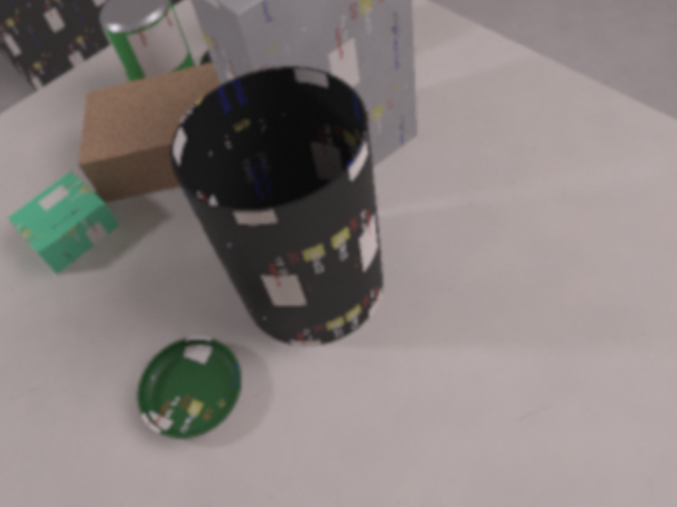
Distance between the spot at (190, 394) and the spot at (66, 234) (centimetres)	19.9
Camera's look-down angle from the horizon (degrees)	54
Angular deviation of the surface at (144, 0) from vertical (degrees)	90
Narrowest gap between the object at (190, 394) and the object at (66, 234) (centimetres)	15.2
